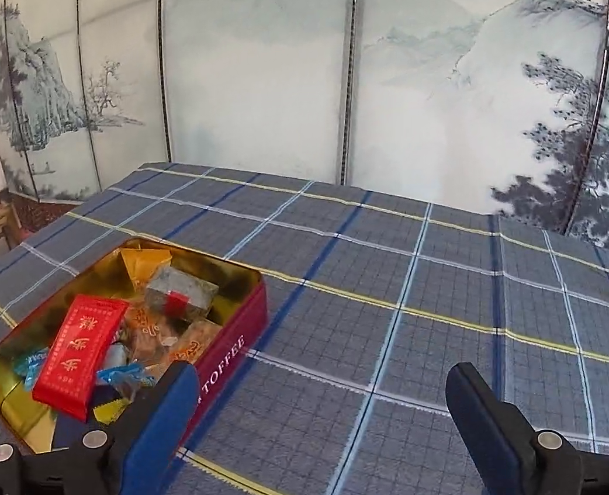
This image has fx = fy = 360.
Give the pixel coordinates of a blue-grey plaid cloth. If it isn't there, say "n/a".
=> (407, 280)
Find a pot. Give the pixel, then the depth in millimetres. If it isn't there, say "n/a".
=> n/a
